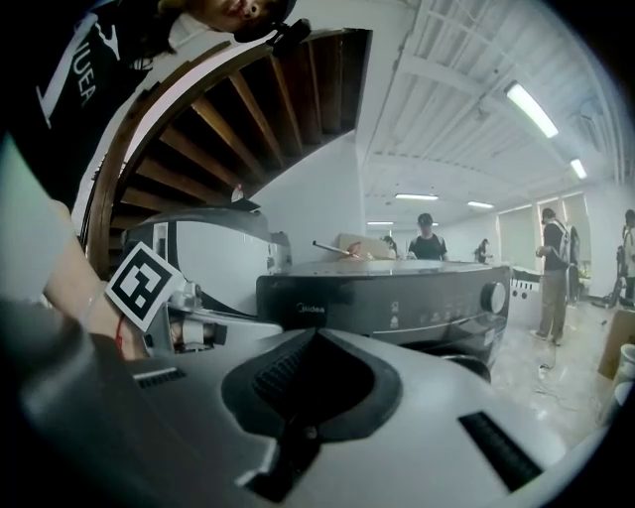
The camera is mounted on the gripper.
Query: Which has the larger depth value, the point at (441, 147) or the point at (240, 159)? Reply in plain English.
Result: The point at (441, 147), it's more distant.
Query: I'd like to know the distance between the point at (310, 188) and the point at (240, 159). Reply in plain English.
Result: About 0.82 m apart.
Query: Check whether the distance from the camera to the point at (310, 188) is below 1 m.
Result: No
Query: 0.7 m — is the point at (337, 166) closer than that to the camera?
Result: No
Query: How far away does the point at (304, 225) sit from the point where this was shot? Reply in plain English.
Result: Maybe 1.71 m.
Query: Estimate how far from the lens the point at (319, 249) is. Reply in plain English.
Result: Around 1.72 m.
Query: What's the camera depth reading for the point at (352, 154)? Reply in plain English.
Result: Its depth is about 1.69 m.
